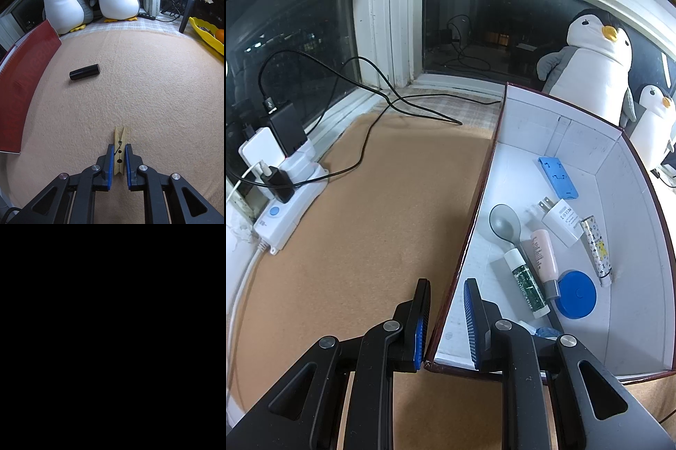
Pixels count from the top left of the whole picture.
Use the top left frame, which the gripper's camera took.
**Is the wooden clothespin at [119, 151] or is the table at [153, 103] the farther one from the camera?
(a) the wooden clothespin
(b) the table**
b

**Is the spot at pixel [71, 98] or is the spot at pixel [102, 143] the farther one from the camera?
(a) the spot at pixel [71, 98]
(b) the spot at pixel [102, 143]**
a

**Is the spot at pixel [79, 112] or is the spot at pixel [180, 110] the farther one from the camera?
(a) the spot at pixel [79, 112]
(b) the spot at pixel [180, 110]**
a

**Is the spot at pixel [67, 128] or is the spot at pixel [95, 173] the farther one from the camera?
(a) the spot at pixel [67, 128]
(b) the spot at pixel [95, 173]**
a

